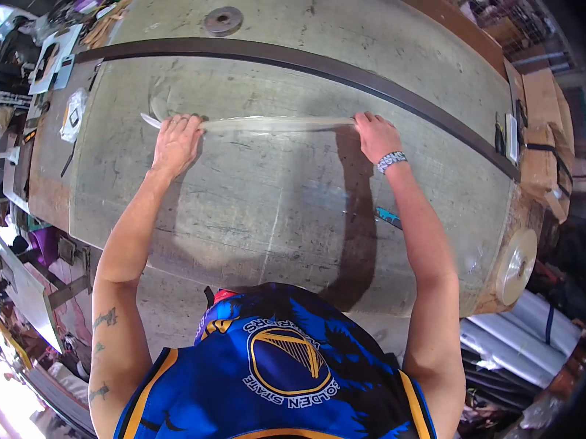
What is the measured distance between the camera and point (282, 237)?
1.686ft

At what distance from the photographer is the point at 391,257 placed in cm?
55.2

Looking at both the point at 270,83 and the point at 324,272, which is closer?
the point at 270,83

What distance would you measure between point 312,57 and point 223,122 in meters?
0.273

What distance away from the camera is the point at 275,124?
464 mm

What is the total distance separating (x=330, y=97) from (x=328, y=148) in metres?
0.124

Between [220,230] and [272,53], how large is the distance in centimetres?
44.6

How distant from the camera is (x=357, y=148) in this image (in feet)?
1.605

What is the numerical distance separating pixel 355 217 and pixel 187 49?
1.985ft

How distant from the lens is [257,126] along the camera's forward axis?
0.460m

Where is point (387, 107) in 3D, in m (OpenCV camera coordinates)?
(0.240, -0.274, 0.475)

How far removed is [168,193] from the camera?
0.470m

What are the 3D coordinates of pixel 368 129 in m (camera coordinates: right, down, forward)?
(0.149, -0.174, 0.399)

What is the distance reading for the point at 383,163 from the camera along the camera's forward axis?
395 millimetres

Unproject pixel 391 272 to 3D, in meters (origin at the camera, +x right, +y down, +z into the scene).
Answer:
(0.269, 0.142, 0.559)

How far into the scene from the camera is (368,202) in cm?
51.7

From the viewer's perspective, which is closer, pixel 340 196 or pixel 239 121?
pixel 239 121

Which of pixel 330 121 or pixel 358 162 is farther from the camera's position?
pixel 358 162

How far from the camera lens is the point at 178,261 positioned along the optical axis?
1.620 ft

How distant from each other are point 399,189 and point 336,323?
0.256 meters

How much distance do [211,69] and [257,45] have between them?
0.128 meters
